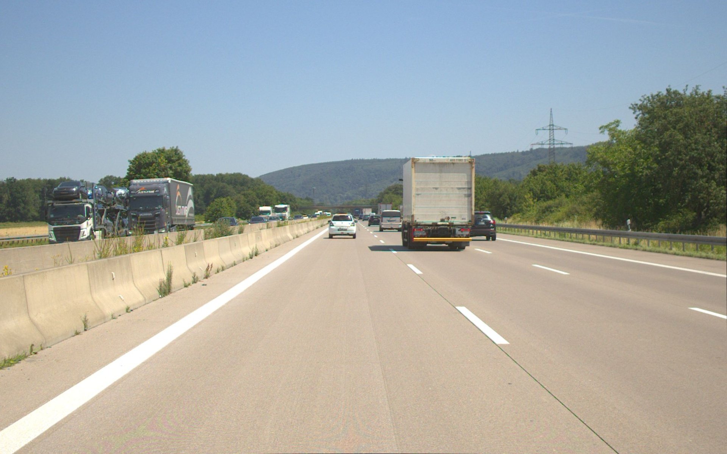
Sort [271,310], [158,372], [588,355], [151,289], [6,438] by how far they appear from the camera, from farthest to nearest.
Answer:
[151,289] → [271,310] → [588,355] → [158,372] → [6,438]

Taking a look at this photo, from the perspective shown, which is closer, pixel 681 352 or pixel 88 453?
pixel 88 453

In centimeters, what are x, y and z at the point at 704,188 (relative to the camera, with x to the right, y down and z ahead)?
(2013, -195, 7603)

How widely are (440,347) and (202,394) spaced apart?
4.49 m

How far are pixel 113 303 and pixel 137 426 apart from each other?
9341 mm

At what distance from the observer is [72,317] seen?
623 inches

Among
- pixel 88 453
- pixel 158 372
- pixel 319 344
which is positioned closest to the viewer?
pixel 88 453

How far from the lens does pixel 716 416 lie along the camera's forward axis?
9805 mm

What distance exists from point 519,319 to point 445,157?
1307 inches

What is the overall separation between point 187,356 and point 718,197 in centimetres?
6593

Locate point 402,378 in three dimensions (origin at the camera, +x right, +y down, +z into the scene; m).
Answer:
(0.39, 1.43, 11.99)

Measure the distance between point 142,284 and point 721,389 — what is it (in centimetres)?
1184

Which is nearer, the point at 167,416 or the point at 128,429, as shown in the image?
the point at 128,429

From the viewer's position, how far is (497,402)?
10.4 m

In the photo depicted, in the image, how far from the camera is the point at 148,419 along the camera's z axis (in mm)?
9501

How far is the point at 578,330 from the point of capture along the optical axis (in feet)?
56.2

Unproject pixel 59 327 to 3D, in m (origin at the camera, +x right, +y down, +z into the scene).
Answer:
(-3.50, 1.21, 15.07)

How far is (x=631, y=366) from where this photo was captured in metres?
13.1

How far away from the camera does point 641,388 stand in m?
11.3

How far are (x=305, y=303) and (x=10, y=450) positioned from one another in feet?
44.9

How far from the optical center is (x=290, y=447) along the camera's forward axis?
27.7 feet

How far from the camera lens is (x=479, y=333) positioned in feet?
54.7

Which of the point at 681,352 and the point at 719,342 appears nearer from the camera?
the point at 681,352
